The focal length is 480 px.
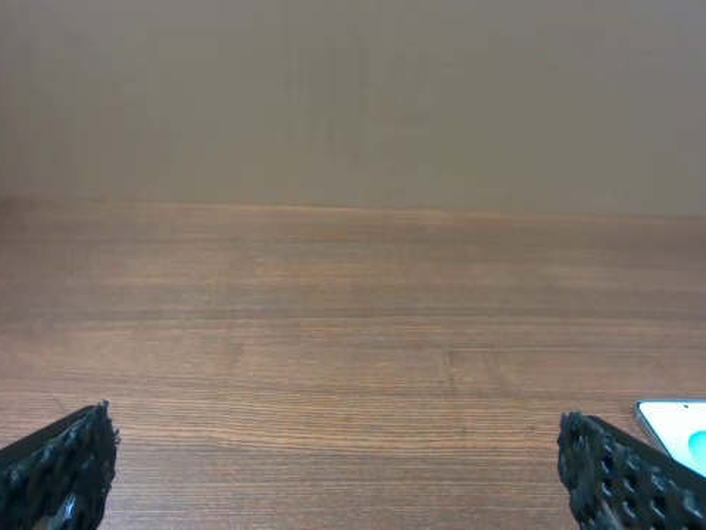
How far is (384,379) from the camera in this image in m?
0.354

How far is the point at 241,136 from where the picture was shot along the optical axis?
0.584 meters

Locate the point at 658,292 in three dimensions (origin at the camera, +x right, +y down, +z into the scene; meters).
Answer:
(0.300, 0.027, 0.468)

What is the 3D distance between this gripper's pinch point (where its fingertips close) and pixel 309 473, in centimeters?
20.9

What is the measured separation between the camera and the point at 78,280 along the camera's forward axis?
456 mm

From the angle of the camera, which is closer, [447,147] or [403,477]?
[403,477]

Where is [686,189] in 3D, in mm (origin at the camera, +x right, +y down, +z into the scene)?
(432, -98, 617)

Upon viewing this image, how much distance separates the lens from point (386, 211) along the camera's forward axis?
0.620m

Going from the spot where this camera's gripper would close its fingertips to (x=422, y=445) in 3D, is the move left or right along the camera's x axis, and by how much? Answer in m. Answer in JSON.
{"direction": "right", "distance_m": 0.046}

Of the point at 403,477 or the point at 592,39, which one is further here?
the point at 592,39

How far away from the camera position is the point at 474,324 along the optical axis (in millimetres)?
414

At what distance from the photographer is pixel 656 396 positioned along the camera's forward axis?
0.345 metres

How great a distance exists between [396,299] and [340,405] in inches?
5.54

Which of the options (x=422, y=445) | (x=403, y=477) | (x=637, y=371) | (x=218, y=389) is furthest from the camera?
(x=637, y=371)

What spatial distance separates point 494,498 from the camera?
272 millimetres

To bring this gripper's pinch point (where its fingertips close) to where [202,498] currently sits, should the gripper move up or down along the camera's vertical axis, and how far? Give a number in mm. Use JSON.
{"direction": "down", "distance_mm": 97}

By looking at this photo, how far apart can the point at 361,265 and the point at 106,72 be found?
374mm

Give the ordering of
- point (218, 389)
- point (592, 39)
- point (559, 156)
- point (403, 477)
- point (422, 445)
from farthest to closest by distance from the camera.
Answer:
1. point (559, 156)
2. point (592, 39)
3. point (218, 389)
4. point (422, 445)
5. point (403, 477)

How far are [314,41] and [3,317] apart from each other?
41.0cm

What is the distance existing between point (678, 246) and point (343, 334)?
0.427 meters

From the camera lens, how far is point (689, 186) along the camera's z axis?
0.615 metres

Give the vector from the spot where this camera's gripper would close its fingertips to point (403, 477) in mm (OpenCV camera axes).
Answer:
(32, 92, 186)

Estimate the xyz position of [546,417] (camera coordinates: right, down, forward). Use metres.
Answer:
(0.132, 0.104, 0.326)

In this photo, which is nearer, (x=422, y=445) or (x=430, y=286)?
(x=422, y=445)

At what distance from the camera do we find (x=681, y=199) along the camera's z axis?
0.624 meters

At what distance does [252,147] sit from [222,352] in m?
0.307

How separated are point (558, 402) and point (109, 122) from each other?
57.2 centimetres
